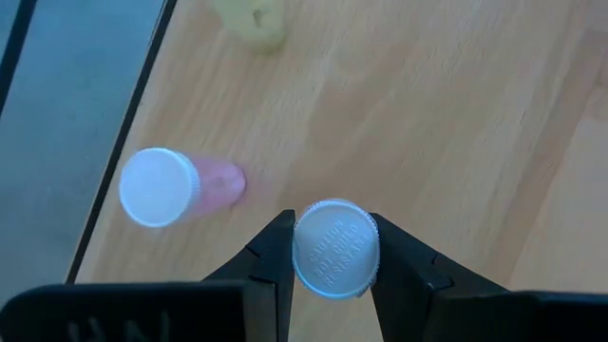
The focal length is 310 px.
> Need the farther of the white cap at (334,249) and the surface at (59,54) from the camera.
surface at (59,54)
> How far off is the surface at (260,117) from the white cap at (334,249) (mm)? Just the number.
92
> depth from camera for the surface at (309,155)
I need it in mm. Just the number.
155
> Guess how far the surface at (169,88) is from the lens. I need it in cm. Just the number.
16.3
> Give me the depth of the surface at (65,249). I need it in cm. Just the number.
113.3
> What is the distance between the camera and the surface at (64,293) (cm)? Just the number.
3.5
